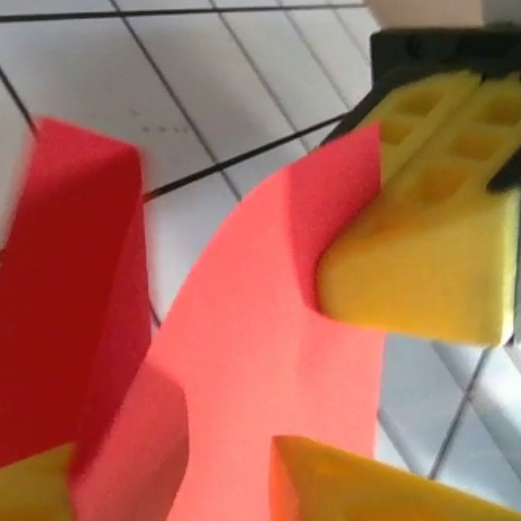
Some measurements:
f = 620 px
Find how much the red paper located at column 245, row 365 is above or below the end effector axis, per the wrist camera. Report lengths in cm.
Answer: 0.4 cm up
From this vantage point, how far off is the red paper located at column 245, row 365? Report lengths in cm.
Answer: 10.8 cm
